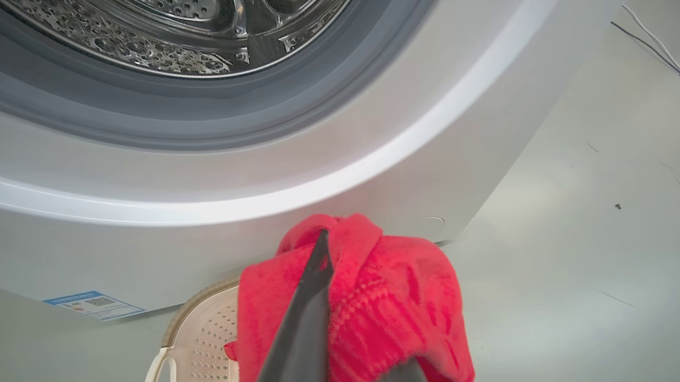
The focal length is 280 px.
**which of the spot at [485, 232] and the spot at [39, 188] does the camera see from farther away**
spot at [485, 232]

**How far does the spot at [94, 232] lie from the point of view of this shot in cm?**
24.4

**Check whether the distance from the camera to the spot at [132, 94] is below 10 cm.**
Nope

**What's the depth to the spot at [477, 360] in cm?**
40.3

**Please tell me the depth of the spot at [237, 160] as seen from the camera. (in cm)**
25.8

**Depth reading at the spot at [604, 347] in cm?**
41.8

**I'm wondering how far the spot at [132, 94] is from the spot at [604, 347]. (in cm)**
71.8

